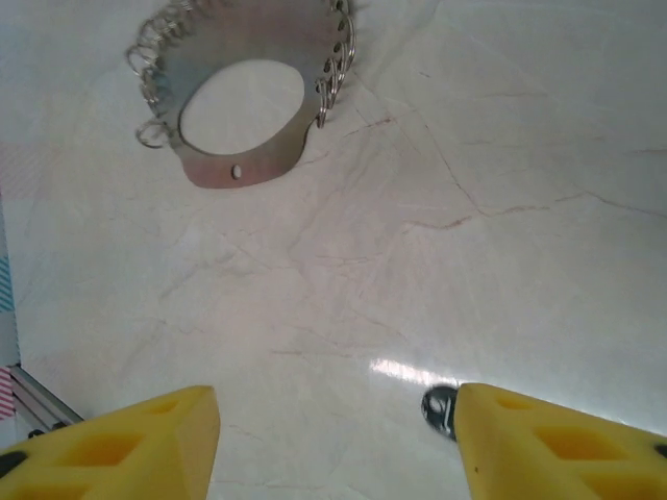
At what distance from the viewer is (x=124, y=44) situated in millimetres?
310

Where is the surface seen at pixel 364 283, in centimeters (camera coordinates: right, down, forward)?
(1.7, 1.5, 19.4)

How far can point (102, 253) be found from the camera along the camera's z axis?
375mm

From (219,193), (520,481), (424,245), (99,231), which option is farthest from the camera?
(99,231)

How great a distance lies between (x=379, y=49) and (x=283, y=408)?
7.74 inches

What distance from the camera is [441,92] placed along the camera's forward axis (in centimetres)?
16.1

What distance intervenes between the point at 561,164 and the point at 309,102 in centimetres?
11.9

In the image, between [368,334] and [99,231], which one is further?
[99,231]

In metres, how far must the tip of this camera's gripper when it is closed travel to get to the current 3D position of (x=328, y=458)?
0.150

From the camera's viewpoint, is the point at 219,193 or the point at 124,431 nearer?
the point at 124,431

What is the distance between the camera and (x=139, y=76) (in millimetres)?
301

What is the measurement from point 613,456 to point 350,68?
172mm

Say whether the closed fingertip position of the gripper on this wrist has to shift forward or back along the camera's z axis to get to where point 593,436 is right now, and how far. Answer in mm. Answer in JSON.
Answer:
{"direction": "back", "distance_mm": 25}

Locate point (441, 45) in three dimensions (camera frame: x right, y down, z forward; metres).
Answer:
(0.044, -0.080, 0.158)

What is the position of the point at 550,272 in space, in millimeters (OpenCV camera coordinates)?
(78, 7, 143)

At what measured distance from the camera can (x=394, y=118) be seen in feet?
0.572

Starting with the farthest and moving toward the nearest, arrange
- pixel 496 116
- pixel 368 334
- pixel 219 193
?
pixel 219 193, pixel 368 334, pixel 496 116

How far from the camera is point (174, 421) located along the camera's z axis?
0.242ft

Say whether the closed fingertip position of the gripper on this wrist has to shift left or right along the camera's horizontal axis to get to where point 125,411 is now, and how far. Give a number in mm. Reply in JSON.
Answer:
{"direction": "left", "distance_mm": 41}

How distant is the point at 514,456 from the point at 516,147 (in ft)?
0.372

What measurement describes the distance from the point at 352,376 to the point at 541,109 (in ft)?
0.468

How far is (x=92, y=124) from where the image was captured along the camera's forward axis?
359mm

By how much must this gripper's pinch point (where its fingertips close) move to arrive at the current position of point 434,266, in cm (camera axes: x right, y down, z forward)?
(4.2, -2.9, 7.8)

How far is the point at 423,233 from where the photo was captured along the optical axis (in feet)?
0.565

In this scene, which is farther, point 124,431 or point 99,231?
point 99,231

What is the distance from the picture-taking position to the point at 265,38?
8.52 inches

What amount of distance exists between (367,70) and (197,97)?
0.129 meters
